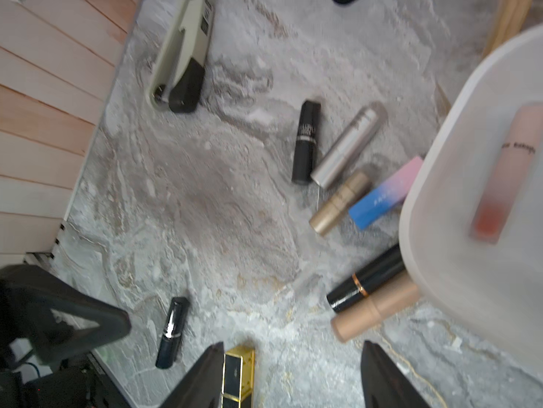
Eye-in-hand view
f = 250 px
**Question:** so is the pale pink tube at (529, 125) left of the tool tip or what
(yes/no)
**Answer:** No

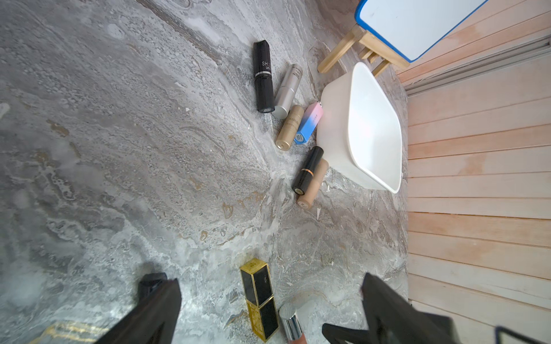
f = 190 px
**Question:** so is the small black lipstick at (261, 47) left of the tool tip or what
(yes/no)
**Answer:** Yes

